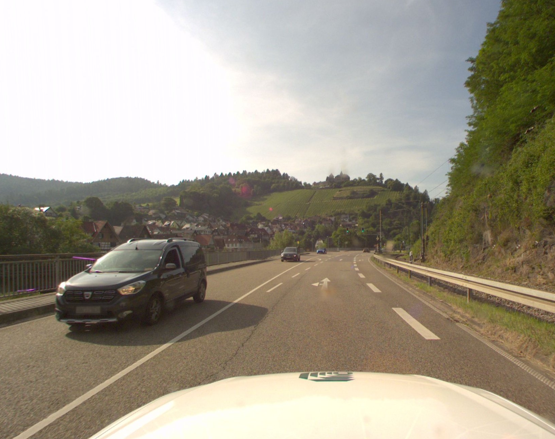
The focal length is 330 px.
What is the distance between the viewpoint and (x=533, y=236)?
15698 mm

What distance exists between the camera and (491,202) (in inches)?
736

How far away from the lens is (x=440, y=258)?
3042 cm

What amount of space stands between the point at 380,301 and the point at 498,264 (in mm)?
13781

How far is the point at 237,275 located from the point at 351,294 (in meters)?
10.1

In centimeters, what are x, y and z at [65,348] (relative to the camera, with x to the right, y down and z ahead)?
(-332, 204, 557)

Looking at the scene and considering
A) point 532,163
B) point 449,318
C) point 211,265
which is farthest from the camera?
point 532,163

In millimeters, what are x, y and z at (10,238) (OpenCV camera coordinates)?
(-38776, 3079, 54170)

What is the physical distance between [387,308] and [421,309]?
2.72ft

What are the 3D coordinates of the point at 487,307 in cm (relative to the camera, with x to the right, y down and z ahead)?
(522, 214, 738)

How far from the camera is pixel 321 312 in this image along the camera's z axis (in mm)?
7666

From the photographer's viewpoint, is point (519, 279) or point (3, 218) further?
point (3, 218)

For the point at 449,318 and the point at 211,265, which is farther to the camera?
the point at 211,265

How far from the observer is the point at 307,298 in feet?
33.0

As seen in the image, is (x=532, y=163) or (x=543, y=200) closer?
(x=543, y=200)

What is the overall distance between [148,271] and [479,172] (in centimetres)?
3023

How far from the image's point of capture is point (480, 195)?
899 inches

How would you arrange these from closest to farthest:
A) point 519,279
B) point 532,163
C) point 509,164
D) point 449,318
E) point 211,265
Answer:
point 449,318 → point 211,265 → point 519,279 → point 532,163 → point 509,164

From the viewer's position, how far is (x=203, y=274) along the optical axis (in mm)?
10178

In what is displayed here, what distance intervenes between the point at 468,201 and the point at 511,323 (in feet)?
77.0

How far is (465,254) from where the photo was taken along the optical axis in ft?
76.5

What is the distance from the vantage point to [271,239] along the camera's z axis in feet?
221

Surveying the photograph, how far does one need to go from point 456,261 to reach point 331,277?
14869 mm
